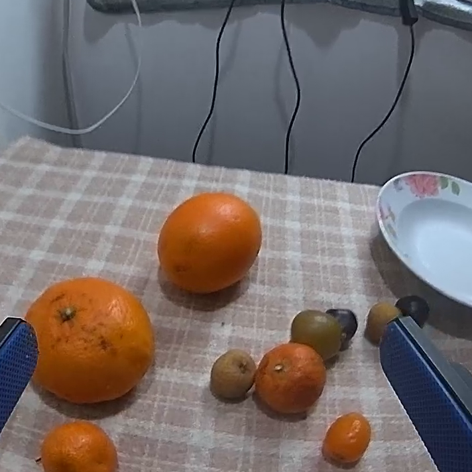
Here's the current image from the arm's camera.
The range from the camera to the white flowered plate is 32.2 centimeters.
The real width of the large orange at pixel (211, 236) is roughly 6.7 centimeters.
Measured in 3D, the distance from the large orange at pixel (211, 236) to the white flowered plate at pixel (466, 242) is 24.8 centimeters.
